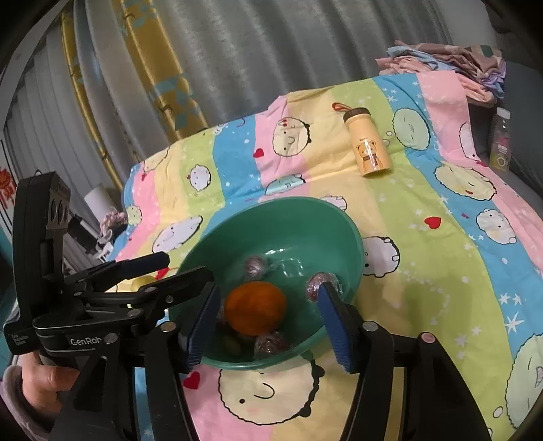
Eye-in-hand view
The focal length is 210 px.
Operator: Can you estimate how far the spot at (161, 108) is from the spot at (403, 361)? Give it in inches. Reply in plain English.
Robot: About 45 inches apart.
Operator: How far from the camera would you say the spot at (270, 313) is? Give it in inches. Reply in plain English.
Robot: Its depth is about 7 inches.
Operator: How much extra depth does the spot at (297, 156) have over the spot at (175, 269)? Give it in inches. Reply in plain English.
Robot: The spot at (297, 156) is farther by 3 inches.
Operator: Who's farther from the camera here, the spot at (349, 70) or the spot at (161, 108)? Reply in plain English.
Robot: My answer is the spot at (161, 108).
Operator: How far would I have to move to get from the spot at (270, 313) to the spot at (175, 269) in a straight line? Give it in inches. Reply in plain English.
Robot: My estimate is 11 inches.
